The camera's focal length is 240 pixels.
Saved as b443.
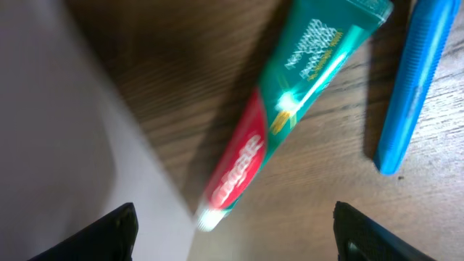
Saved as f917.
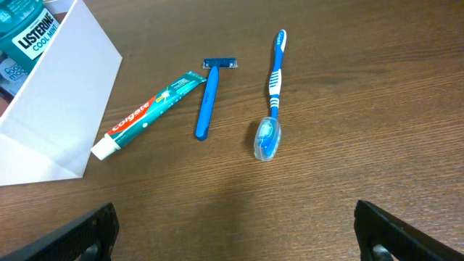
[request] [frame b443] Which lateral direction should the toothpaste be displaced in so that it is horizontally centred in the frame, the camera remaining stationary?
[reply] Left.
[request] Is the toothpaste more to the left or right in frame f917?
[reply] Left.
